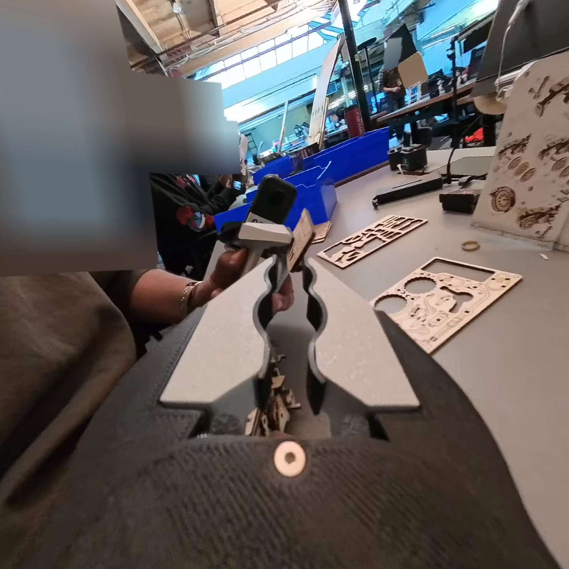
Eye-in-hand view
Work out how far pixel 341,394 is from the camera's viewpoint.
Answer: 6.7 cm
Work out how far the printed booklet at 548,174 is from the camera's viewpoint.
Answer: 24.0 cm
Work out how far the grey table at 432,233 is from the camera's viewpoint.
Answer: 36.9 cm
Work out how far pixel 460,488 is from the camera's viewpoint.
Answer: 4.6 cm
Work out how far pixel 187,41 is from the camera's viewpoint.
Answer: 476.1 cm
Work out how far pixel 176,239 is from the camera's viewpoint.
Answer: 117.8 cm
